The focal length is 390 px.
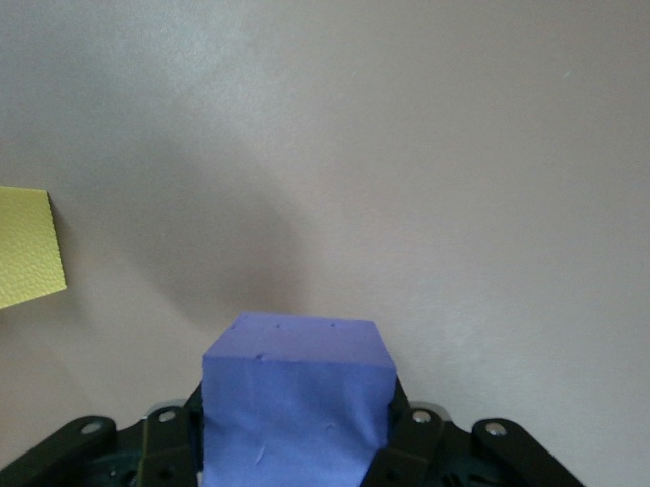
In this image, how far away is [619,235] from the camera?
0.26 meters

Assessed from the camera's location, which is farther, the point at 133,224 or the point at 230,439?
the point at 133,224

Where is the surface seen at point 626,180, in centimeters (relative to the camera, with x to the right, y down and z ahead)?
(19.4, -4.4, 25.4)

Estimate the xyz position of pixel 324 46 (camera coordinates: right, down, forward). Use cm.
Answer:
(-0.2, -12.0, 23.3)

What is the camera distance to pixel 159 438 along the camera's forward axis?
10.1cm

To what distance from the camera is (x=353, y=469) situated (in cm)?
12.3

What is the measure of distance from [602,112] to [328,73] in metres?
0.18

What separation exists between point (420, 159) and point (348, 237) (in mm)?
66

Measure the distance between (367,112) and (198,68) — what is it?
0.338ft

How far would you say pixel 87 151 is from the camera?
0.760ft

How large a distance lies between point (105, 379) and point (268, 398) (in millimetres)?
181

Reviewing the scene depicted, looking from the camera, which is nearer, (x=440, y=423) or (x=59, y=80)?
(x=440, y=423)

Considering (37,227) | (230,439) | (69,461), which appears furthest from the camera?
(37,227)

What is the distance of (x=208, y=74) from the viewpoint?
0.758 feet

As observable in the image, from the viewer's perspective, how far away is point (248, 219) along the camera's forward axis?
0.24m

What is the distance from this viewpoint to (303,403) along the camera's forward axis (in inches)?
4.74

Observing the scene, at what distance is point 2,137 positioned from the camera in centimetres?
22.8

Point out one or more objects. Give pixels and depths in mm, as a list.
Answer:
- purple block [296, 401]: 120 mm
